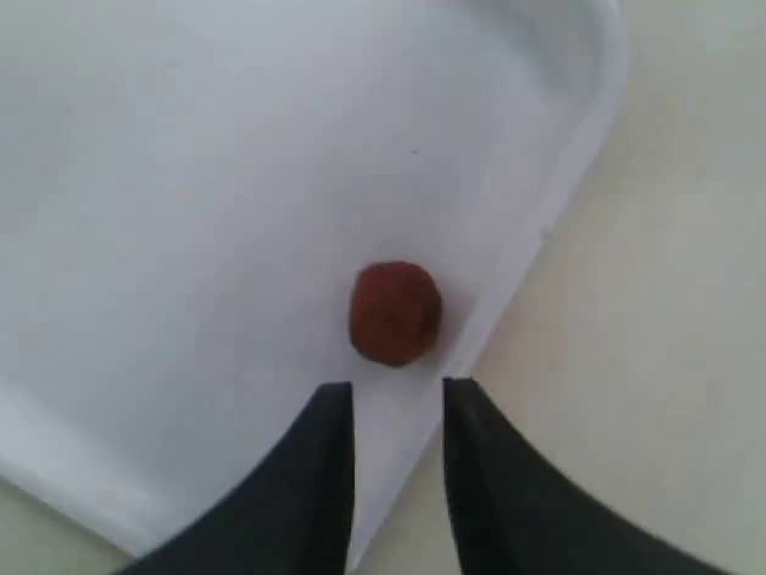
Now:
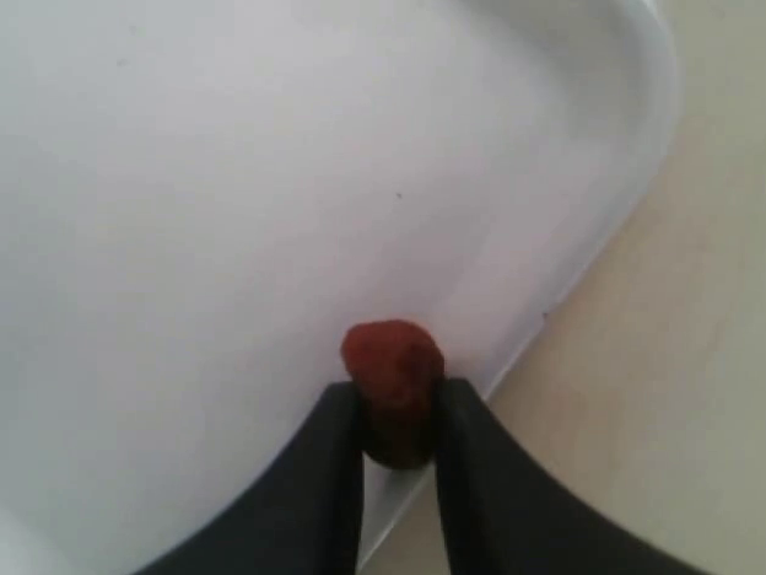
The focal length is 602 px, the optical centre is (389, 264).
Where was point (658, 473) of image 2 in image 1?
[588, 380]
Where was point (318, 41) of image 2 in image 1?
[312, 34]
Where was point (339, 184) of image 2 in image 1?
[330, 151]
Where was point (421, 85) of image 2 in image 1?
[396, 69]
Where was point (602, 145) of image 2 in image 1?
[540, 118]
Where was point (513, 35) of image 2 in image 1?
[469, 29]
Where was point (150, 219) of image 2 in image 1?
[176, 180]
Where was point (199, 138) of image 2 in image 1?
[216, 113]
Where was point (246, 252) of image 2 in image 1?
[254, 207]
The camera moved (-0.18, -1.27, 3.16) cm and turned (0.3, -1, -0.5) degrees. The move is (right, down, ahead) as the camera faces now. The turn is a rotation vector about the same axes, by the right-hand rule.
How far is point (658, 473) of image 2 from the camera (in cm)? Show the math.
In image 1: (588, 380)
Lens distortion: small
With the camera's turn undone = (588, 380) rotated by (-0.3, 1, 0.5) degrees = (599, 386)
Disparity in y = 386 - 473 = -87 px
Pixels from centre = 386 - 264 = 122 px
Depth = (focal length * move down - pixels from centre * move ahead) / disparity = (602 * (-1.27) - 122 * 3.16) / (-87) = (-764.54 - 385.52) / (-87) = -1150.06 / (-87) = 13.2 cm
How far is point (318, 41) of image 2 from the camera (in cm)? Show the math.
In image 1: (312, 34)
Lens distortion: small
With the camera's turn undone = (312, 34) rotated by (-0.3, 1, 0.5) degrees = (325, 37)
Disparity in x = 325 - 318 = 7 px, too small to triangulate
Depth ≈ 13.1 cm
